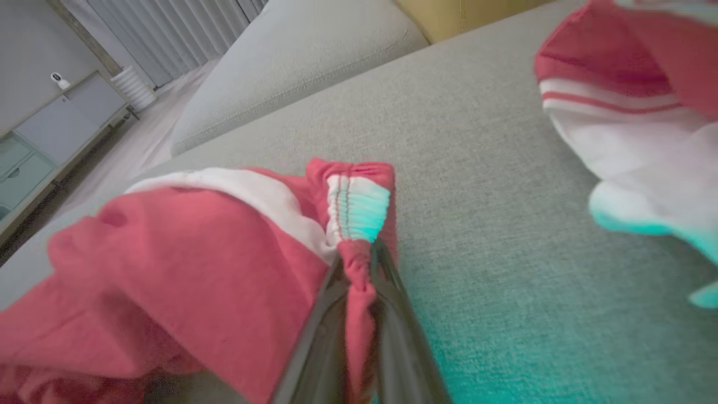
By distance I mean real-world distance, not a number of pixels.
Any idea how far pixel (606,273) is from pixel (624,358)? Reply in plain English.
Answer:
About 28 mm, straight-line.
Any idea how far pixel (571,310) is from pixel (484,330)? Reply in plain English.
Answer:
About 29 mm, straight-line.
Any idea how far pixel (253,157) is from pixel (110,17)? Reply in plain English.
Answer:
About 4133 mm, straight-line.
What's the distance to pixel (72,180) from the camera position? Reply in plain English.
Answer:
The camera is 1981 mm from pixel (72,180).
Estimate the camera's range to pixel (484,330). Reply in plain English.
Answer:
Its depth is about 98 mm.
